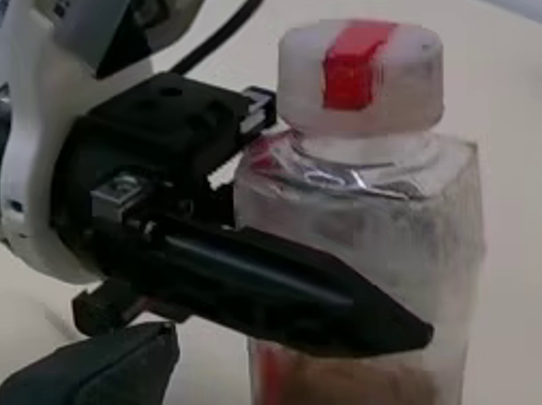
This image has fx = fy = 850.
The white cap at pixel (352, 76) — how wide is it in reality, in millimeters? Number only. 39
